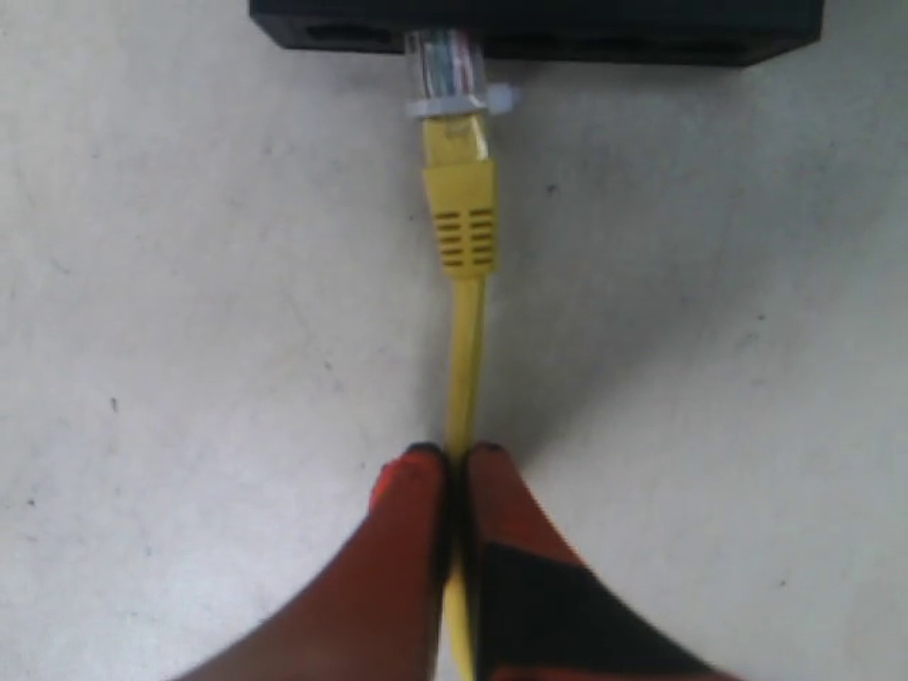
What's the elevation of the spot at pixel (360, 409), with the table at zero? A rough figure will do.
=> 0mm
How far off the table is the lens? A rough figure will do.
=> 126mm
